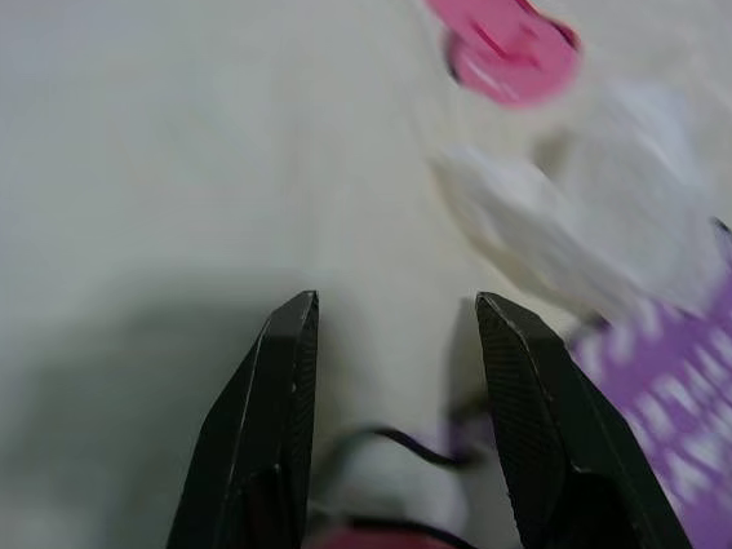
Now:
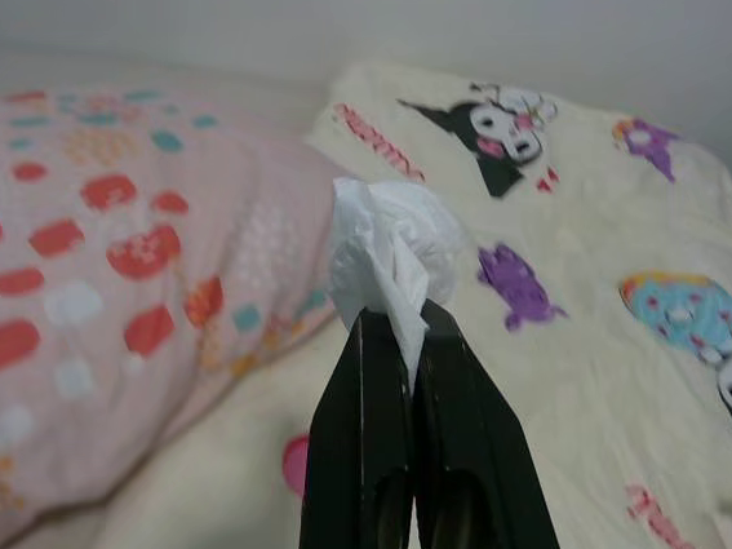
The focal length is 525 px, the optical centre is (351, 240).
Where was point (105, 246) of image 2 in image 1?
out of view
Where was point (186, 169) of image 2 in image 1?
out of view
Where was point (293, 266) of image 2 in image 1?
out of view
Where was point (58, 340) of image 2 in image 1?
out of view
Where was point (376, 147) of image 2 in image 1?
out of view
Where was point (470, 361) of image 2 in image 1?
on the gripper
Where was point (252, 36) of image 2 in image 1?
out of view
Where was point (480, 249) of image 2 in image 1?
out of view
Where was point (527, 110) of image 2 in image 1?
out of view
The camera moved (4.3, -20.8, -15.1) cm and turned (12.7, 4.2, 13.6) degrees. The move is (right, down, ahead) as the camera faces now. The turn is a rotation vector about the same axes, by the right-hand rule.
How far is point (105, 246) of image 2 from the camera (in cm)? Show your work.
In image 1: out of view, so can't triangulate
Depth: about 32.3 cm
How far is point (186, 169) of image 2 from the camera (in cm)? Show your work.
In image 1: out of view, so can't triangulate
Depth: about 38.8 cm
